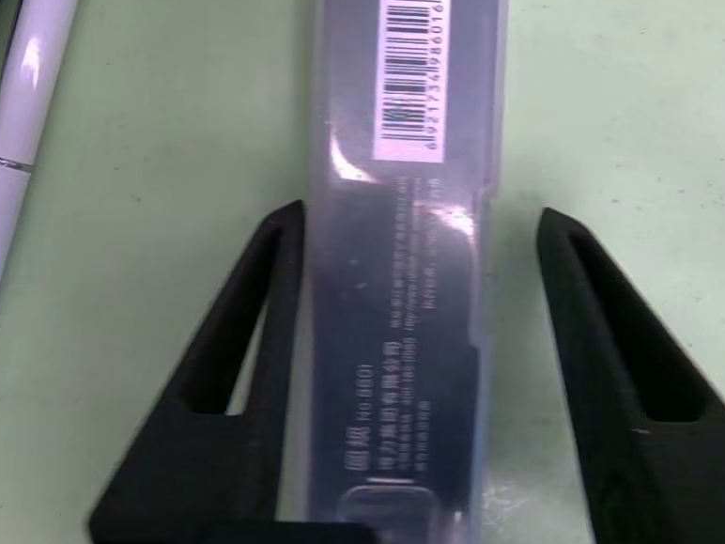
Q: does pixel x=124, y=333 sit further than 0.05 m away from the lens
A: yes
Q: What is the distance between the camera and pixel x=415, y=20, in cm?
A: Depth: 12.4 cm.
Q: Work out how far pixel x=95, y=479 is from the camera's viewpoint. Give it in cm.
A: Close to 13.0 cm.
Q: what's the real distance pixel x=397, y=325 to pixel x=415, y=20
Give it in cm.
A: Around 6.3 cm.
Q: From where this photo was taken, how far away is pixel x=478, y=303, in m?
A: It's about 0.128 m away.
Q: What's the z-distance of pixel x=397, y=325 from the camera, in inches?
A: Close to 5.0 in.
